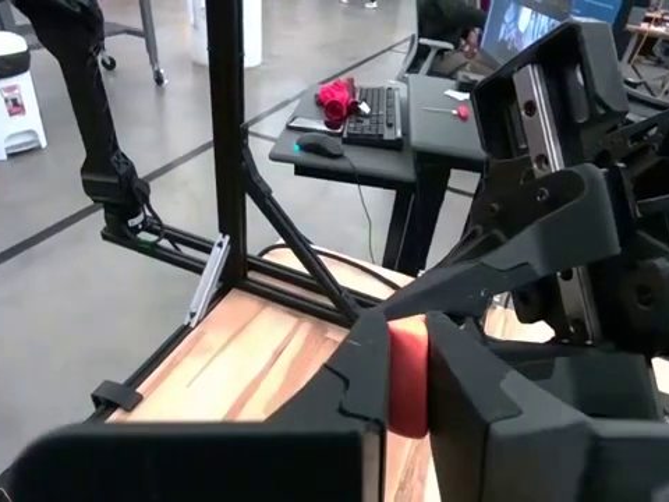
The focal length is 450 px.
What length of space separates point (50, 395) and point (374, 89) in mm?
1485

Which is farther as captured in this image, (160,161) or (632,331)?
(160,161)

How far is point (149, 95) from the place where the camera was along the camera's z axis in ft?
12.452

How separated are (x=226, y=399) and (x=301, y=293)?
23.1 centimetres

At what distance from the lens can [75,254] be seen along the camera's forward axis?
7.046ft

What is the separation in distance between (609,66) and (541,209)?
0.053m

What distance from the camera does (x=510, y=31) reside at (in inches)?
43.82

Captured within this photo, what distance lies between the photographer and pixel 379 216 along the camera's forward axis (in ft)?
8.374

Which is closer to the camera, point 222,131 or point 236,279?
point 222,131

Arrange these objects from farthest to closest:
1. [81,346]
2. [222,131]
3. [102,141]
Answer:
[81,346] > [102,141] > [222,131]

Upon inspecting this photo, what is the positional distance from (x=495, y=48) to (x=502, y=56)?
0.228 feet

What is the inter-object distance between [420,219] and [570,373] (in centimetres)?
101.7

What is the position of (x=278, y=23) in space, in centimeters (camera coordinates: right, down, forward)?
(-65.6, -266.9, 532.7)

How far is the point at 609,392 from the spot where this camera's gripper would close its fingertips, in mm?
75

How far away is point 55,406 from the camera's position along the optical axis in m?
1.534

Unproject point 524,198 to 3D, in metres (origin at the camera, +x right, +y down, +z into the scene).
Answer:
(0.067, -0.018, 0.154)

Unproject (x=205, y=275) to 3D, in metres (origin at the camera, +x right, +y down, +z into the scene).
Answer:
(-0.205, 0.039, 0.737)

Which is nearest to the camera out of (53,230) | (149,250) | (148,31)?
(149,250)

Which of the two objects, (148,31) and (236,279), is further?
(148,31)

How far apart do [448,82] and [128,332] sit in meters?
1.503

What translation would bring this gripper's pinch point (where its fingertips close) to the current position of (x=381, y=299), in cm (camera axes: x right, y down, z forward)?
(6.6, 6.6, 68.9)

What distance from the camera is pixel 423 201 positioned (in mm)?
1112

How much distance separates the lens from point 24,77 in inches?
103.66

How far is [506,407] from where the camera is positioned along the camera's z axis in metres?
0.060

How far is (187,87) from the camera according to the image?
4.040 m

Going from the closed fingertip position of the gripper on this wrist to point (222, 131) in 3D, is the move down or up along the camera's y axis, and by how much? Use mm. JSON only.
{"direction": "up", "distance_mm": 183}

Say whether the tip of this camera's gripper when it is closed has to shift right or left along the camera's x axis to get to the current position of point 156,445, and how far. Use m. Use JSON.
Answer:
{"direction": "left", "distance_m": 0.030}
